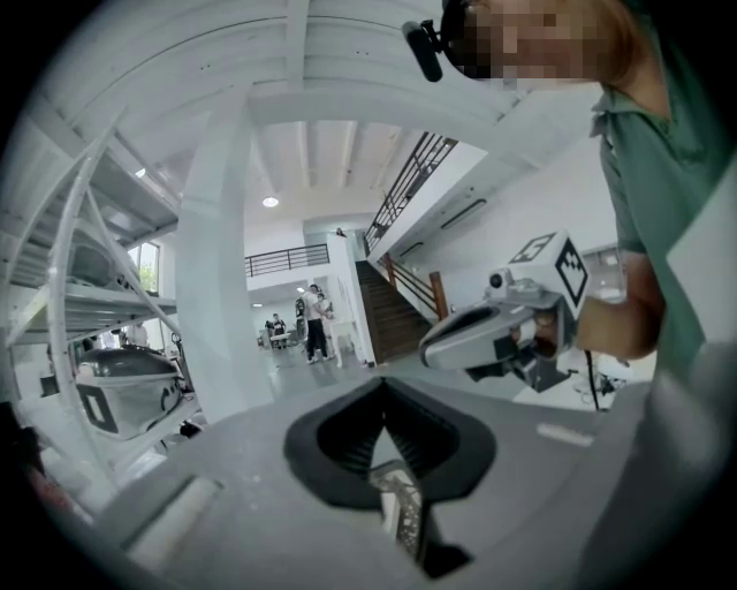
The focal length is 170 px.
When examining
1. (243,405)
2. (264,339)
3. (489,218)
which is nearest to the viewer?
(243,405)

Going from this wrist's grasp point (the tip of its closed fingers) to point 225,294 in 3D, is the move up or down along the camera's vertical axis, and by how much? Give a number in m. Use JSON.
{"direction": "up", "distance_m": 0.053}

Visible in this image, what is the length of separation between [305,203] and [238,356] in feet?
22.756

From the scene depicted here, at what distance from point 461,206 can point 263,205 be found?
6.626 m

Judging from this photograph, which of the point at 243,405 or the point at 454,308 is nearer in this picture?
the point at 243,405

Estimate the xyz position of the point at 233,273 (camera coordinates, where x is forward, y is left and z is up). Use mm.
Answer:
(616, 605, 88)

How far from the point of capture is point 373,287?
15.507ft

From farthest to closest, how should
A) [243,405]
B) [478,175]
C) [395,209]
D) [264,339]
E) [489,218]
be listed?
1. [264,339]
2. [395,209]
3. [489,218]
4. [478,175]
5. [243,405]

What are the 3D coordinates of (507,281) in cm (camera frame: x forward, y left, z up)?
(16.0, -14.2, 1.4)

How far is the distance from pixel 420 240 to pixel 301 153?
4.500 metres

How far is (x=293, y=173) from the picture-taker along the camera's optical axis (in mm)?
4978

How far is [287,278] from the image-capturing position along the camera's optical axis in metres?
5.495

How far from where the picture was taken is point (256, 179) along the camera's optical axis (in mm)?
4600

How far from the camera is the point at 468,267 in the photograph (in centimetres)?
372.8

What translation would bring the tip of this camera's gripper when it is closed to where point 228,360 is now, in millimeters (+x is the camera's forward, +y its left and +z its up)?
(378, 530, -181)

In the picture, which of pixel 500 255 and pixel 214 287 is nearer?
pixel 214 287

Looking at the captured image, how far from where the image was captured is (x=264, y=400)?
632 mm

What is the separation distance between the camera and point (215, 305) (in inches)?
19.39

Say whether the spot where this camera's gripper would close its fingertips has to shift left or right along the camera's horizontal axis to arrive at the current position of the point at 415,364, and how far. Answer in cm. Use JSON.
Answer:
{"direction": "right", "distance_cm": 56.9}

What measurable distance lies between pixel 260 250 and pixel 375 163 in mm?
5188

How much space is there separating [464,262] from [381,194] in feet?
16.590

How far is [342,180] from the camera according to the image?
5834mm

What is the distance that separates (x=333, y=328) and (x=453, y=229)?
11.411 ft

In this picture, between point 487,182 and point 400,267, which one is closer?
point 487,182

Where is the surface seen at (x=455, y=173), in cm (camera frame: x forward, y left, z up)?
(205.5, -114.2, 172.9)

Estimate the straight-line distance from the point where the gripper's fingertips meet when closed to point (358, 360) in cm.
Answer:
322.8

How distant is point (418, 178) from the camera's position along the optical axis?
308.6cm
